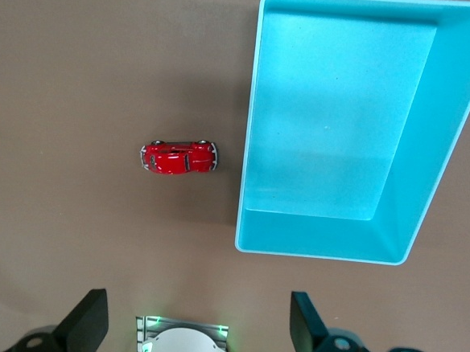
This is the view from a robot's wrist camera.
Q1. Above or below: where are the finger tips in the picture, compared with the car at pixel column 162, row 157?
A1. below

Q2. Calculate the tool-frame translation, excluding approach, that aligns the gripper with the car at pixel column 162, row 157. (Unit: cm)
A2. 7.5 left and 6.8 up

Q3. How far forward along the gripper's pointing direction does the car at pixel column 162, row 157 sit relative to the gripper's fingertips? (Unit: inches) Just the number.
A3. 11.9

